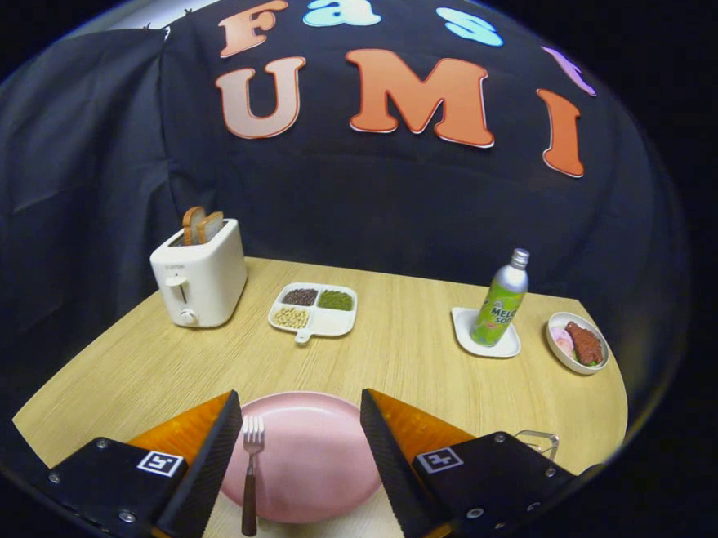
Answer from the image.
Looking from the camera, how much further away is the pale wooden bench near (408,349) than the round pink plate near (314,464)? (Unit: m) -> Along the optical axis, the pale wooden bench near (408,349) lies beyond the round pink plate near (314,464) by 0.207m.
Tell me the distance from the camera to the small white square dish near (466,329). (Unit: m) -> In this image, the depth of the small white square dish near (466,329) is roughly 0.473m.
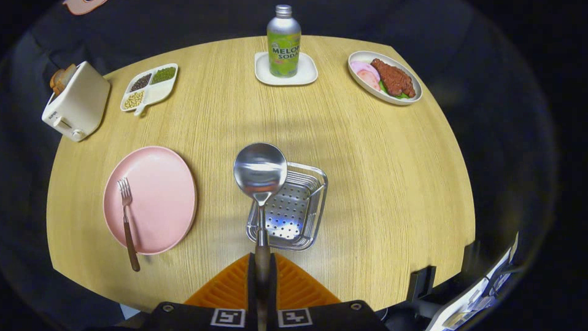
Looking from the camera, how much further away is the round wooden table near (387,179) than the metal spoon near (260,171)? (Unit: m) -> Along the optical axis, the round wooden table near (387,179) lies beyond the metal spoon near (260,171) by 0.178m.
Tell me the distance from the camera to the pink plate near (159,191). (Unit: m) -> In this image, the depth of the pink plate near (159,191) is roughly 0.284m.
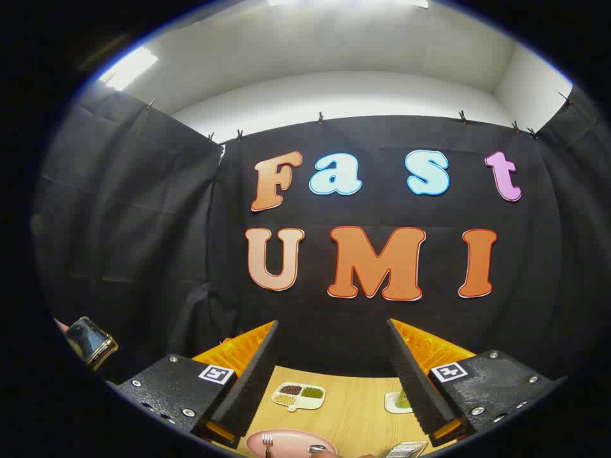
Tell me the distance from the camera to pixel (315,89). (Unit: m) -> In this image, the depth of pixel (315,89) is roughly 1.088m.
